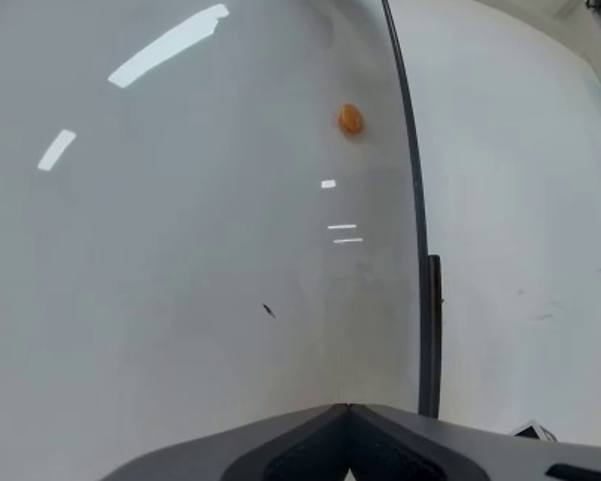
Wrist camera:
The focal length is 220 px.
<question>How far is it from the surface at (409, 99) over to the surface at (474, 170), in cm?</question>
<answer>approx. 37.1 cm</answer>
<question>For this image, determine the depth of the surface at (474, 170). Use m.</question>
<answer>approx. 0.508 m</answer>
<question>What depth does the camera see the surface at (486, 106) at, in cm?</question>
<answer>approx. 53.8 cm</answer>
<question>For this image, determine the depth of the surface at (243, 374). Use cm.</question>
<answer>approx. 12.8 cm</answer>
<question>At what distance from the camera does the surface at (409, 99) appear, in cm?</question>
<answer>approx. 30.4 cm</answer>
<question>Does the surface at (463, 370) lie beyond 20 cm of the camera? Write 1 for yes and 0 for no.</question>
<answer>1</answer>
